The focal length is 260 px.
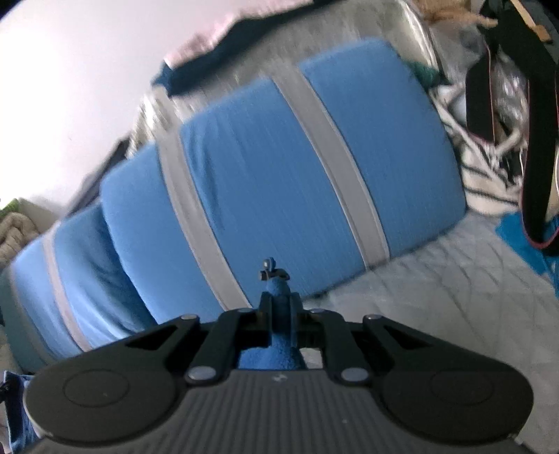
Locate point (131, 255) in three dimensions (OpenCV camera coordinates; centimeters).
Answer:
(-24.5, 3.2, 38.6)

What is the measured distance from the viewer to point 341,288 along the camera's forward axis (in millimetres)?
358

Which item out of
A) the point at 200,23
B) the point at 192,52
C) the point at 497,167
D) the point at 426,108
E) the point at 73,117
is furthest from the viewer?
the point at 73,117

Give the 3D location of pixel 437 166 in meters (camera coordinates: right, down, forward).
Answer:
(0.228, -0.101, 0.313)

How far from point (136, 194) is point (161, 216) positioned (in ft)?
0.212

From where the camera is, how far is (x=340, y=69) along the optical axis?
0.309 meters

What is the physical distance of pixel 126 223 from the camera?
378mm

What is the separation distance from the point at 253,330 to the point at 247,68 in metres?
0.469

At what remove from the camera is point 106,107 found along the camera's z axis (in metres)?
0.571

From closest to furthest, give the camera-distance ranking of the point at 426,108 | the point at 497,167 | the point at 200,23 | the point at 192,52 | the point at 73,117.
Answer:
1. the point at 497,167
2. the point at 426,108
3. the point at 192,52
4. the point at 200,23
5. the point at 73,117

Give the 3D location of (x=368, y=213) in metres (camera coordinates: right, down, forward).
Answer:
(0.120, -0.031, 0.332)

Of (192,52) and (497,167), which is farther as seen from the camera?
(192,52)

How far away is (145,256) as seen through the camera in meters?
0.379

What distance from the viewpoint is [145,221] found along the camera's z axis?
14.52 inches

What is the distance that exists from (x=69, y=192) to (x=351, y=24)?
3.128 feet

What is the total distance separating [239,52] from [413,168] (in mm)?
355

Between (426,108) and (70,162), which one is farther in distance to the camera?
(70,162)

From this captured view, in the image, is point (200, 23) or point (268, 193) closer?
point (268, 193)

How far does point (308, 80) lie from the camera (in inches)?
12.51

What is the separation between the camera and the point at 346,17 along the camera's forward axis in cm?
35.8

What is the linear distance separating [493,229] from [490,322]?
15.9 cm

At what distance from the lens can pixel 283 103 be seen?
323 mm

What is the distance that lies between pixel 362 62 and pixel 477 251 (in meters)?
0.315
